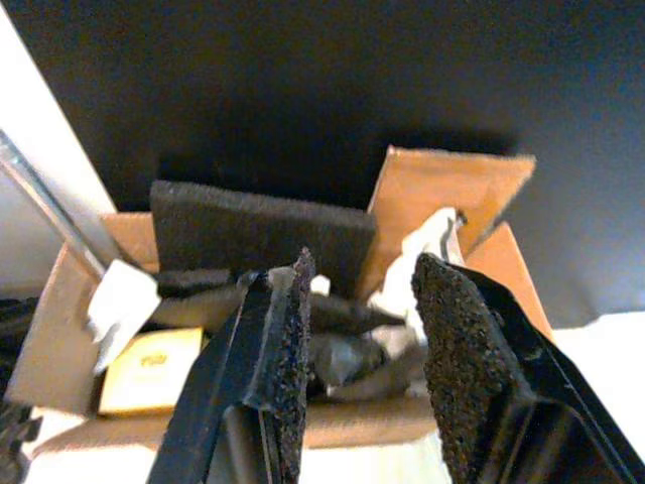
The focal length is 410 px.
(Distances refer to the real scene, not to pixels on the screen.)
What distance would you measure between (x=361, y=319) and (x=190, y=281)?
177mm

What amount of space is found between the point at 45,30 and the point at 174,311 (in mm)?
257

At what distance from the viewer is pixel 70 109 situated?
0.337 metres

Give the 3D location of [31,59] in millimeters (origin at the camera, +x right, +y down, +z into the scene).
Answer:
(-213, -130, 301)

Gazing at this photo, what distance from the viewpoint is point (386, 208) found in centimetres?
42.6

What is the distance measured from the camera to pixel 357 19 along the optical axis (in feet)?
0.934

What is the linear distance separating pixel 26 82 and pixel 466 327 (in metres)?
0.376

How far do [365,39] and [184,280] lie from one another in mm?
279

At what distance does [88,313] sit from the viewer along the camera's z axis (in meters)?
0.413

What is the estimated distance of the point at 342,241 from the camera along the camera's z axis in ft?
1.443

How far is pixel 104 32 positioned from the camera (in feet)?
0.939

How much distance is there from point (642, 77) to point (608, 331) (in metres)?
0.678

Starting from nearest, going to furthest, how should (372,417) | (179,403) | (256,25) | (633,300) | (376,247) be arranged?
1. (179,403)
2. (256,25)
3. (372,417)
4. (376,247)
5. (633,300)

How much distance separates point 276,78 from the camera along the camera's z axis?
319 mm

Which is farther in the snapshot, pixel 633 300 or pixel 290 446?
pixel 633 300

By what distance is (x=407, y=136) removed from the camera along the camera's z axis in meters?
0.371

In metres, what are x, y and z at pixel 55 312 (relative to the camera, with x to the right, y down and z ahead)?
(-0.252, 0.072, 0.387)

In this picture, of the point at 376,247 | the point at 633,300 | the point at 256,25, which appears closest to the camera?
the point at 256,25

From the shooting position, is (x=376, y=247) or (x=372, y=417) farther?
(x=376, y=247)

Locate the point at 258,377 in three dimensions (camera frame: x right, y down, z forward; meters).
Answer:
(-0.010, 0.022, 0.063)

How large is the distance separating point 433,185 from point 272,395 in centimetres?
36.7

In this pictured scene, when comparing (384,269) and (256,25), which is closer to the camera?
(256,25)

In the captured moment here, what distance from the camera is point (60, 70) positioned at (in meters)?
0.309
